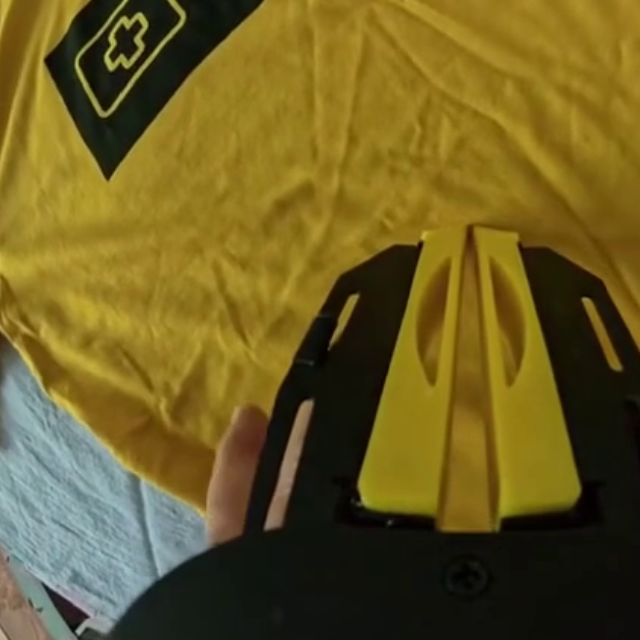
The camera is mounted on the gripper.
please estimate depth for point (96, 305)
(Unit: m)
about 0.269 m
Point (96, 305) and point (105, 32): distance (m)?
about 0.177 m
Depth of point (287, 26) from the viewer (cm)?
about 20.2 cm
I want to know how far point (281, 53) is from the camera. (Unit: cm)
about 20.6 cm
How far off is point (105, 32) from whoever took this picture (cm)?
about 24.1 cm
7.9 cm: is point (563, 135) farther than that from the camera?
yes
